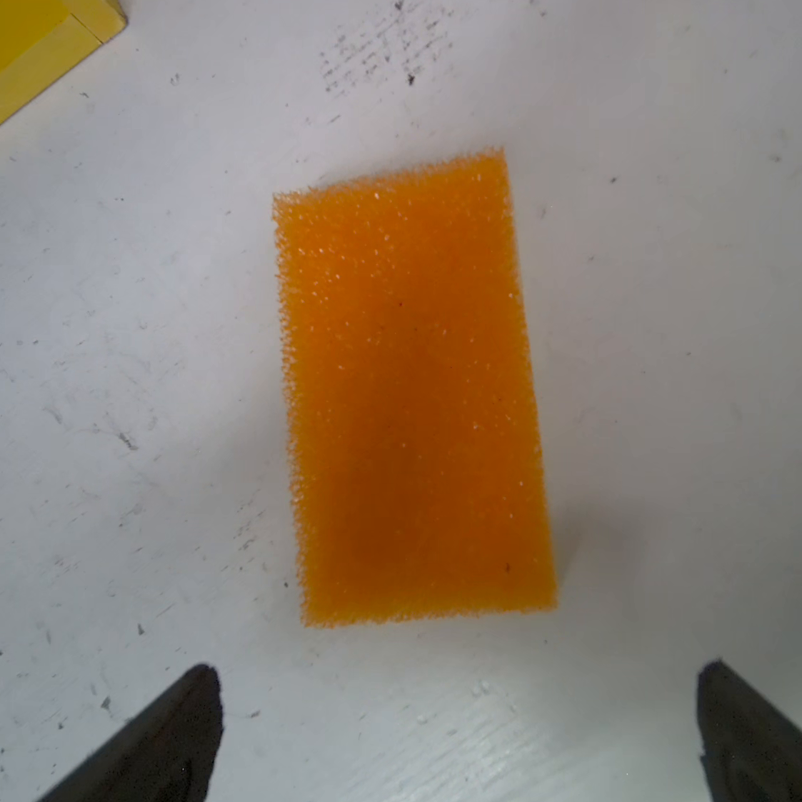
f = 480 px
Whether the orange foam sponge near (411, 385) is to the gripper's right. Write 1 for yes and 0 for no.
0
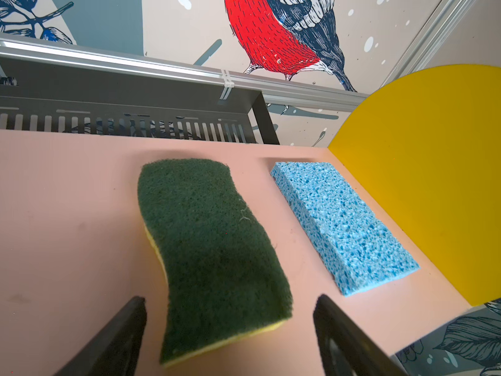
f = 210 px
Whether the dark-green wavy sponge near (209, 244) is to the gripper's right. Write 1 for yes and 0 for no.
0
